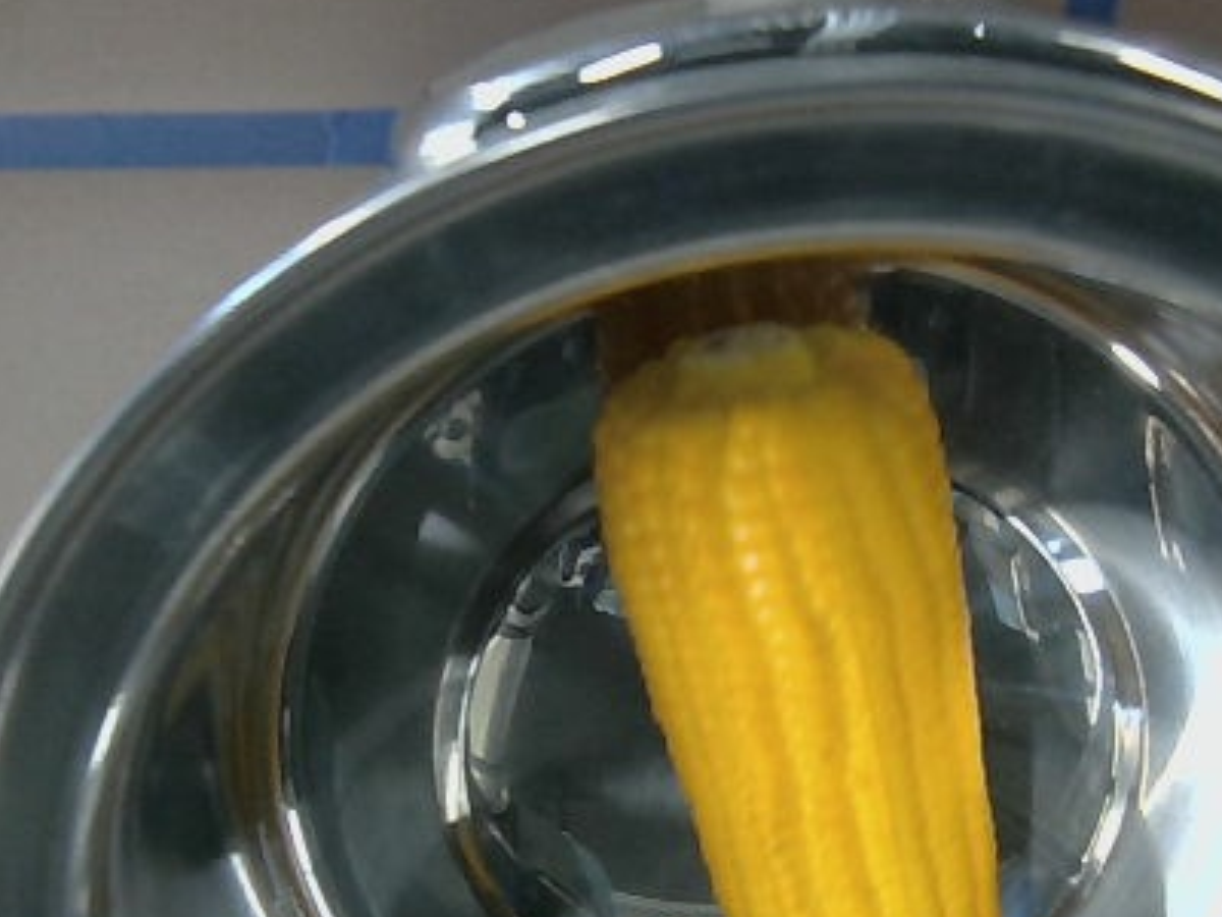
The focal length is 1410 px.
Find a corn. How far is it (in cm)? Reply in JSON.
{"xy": [771, 456], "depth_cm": 19.9}
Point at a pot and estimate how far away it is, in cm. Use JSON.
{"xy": [303, 845], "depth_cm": 25.1}
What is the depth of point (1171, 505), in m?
0.249
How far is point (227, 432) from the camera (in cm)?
16.0
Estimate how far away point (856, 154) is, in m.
0.155
